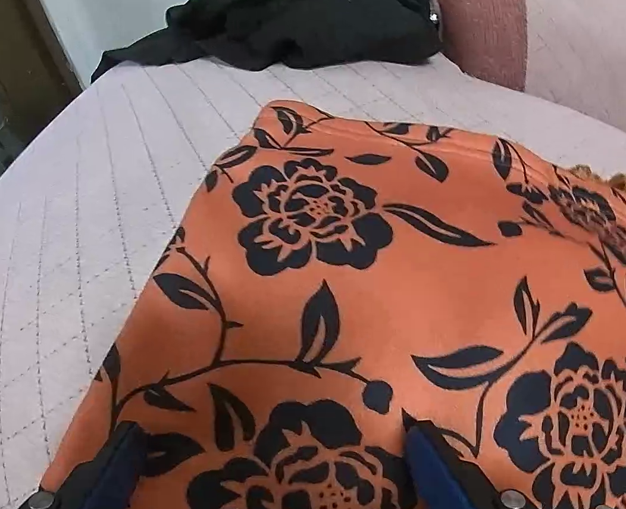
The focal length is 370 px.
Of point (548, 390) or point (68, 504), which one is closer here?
point (68, 504)

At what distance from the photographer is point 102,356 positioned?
0.16 metres

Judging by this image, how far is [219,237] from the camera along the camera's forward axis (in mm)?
161

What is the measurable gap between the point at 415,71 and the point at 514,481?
15.06 inches

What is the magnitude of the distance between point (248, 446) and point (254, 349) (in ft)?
0.12

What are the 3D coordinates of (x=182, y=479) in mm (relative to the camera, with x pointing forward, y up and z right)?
(97, -72, -42)

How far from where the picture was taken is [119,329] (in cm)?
16.8

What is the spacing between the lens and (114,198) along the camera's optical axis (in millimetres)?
247

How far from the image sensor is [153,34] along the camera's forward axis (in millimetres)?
473

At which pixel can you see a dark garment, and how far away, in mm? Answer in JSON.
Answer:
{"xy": [304, 18], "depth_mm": 325}

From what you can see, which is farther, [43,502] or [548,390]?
[548,390]

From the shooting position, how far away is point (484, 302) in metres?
0.13

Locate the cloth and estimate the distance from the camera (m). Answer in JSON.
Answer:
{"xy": [423, 297], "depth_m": 0.139}

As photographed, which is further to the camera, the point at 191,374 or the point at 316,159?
the point at 316,159

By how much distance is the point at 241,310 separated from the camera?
0.452ft

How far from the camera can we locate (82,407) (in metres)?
0.11

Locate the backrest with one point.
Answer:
(589, 36)

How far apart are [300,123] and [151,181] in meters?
0.12

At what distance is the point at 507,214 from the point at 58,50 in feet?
3.15

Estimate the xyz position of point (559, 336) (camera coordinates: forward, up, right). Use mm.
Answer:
(121, -27, 101)
